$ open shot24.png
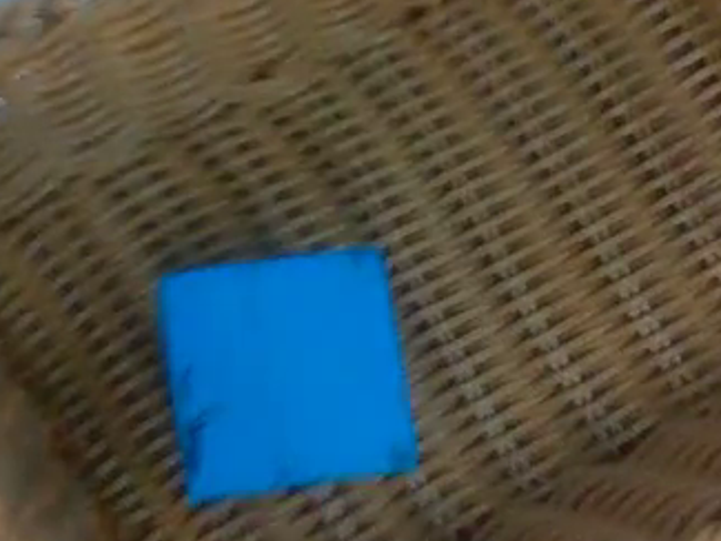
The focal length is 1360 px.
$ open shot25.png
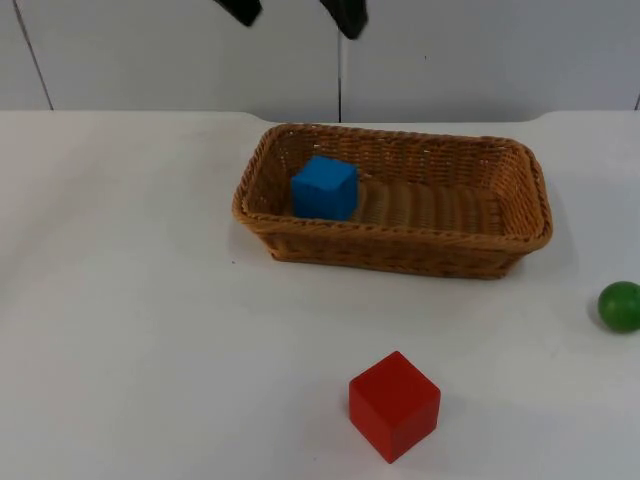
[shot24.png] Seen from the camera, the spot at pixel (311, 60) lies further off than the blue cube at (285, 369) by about 7.2 centimetres.
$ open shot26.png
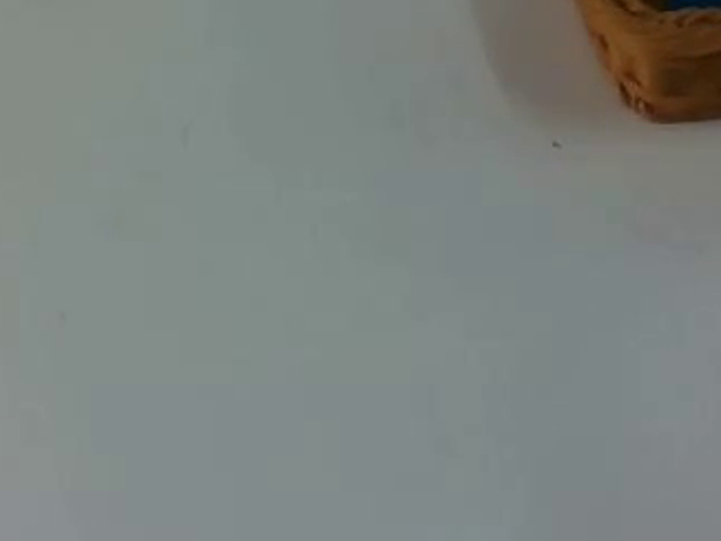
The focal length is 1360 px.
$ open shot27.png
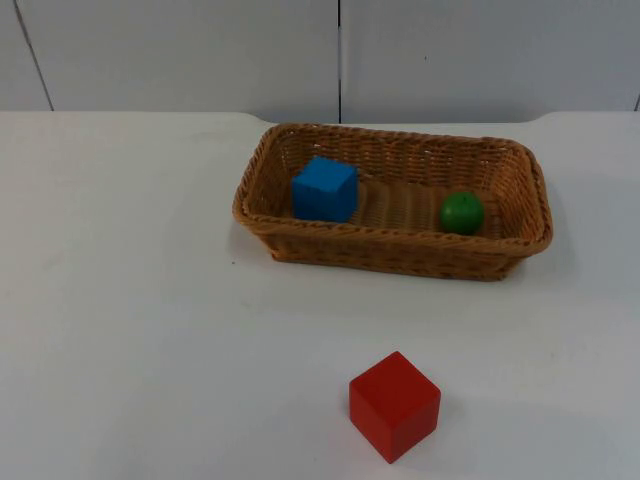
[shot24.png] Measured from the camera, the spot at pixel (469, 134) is 36.3 centimetres away.
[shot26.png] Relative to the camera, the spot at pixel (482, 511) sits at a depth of 44.5 centimetres.
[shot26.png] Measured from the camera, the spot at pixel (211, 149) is 55.5 centimetres away.
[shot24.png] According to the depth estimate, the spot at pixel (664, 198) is 36.9 centimetres from the camera.
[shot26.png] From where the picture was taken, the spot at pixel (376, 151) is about 55.6 centimetres away.
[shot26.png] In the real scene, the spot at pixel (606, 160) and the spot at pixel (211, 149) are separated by 15.8 centimetres, point to point.
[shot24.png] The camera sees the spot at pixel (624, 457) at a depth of 35.2 centimetres.
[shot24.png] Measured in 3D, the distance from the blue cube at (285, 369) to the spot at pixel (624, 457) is 10.8 centimetres.
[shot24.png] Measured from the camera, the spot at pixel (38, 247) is 33.7 centimetres away.
